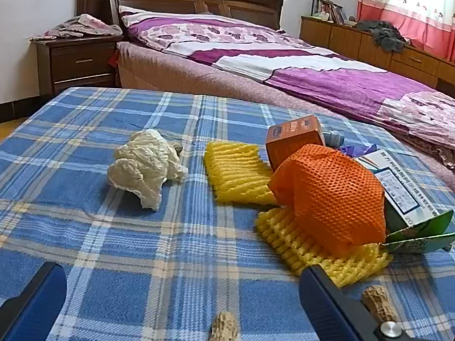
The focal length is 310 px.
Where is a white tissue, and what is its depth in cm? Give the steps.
Position in the image: (147, 160)
Edge pixels: (126, 190), (167, 142)
Span in pixels = √((167 - 126)² + (190 - 142)²) = 63 px
Physical span ≈ 4.8 cm
Distance = focal length · physical span / span in pixels = 310 · 4.8 / 63 = 23.6 cm
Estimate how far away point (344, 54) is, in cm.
279.5
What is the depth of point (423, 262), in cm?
18.8
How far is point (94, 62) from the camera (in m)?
1.60
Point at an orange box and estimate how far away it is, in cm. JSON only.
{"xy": [287, 137], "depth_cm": 24.6}
